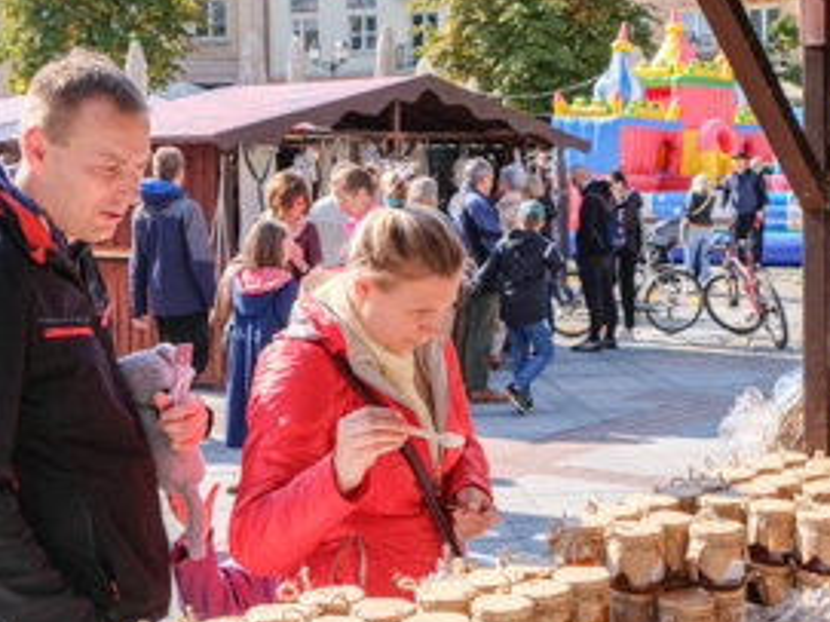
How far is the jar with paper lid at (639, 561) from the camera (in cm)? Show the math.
Endpoints: (637, 520), (636, 592)
Physical size ~ 14.1 cm
Apparent size = sqrt((637 - 636)**2 + (592 - 520)**2) = 72 px
Focal length ~ 1240 px
Distance = focal length * physical size / apparent size = 1240 * 14.1 / 72 = 242.8 cm
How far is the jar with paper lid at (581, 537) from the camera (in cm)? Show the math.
Endpoints: (547, 540), (606, 540)
Physical size ~ 11.9 cm
Apparent size = 606 - 547 = 59 px
Distance = focal length * physical size / apparent size = 1240 * 11.9 / 59 = 250.1 cm
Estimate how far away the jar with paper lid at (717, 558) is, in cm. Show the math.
Endpoints: (715, 518), (715, 590)
Physical size ~ 14.5 cm
Apparent size = 590 - 518 = 72 px
Distance = focal length * physical size / apparent size = 1240 * 14.5 / 72 = 249.7 cm
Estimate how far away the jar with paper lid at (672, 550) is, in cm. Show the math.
Endpoints: (665, 510), (685, 581)
Physical size ~ 14.9 cm
Apparent size = sqrt((685 - 665)**2 + (581 - 510)**2) = 74 px
Distance = focal length * physical size / apparent size = 1240 * 14.9 / 74 = 249.7 cm
